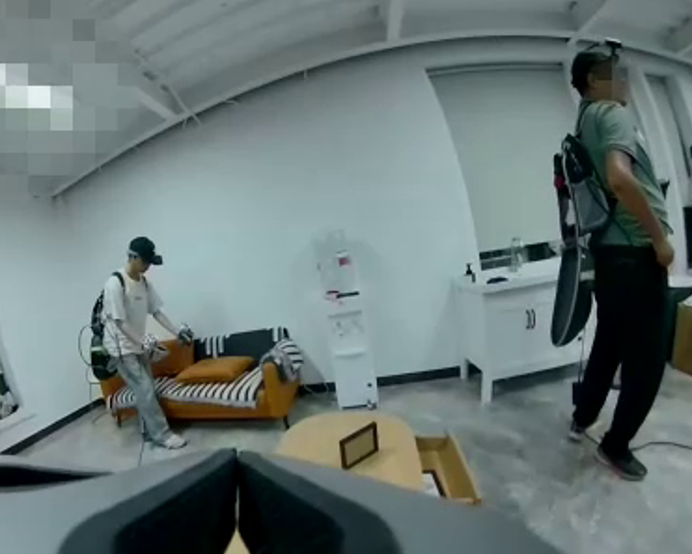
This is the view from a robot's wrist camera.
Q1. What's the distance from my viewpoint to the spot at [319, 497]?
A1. Its depth is about 0.2 feet.

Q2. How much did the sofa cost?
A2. The photo doesn't show what the sofa cost, so I can't tell.

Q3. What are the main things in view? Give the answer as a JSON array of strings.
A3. ["two people", "backpacks", "sofa", "cushion", "striped cloth", "water dispenser", "cabinet", "soap dispenser bottle", "wooden table", "picture frame", "gripper"]

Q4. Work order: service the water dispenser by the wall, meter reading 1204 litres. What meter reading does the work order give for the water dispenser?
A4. 1204 litres

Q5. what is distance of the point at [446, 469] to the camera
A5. It's about 3.0 feet away.

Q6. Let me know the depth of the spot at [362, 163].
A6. Somewhere near 7.5 feet.

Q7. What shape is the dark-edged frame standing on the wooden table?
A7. The frame is rectangular.

